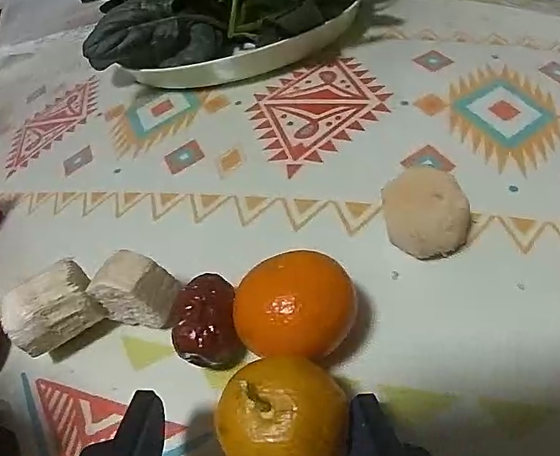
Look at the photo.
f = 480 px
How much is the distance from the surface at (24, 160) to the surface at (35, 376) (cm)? 16.7
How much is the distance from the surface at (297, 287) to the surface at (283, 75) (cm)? 16.9
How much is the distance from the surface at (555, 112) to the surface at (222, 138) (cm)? 16.4
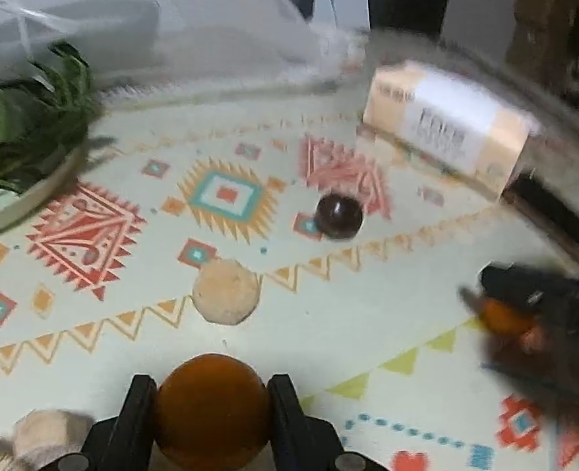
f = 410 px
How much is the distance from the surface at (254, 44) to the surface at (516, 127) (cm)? 25.0
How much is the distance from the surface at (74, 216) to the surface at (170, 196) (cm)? 6.2
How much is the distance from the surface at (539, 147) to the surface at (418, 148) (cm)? 24.1
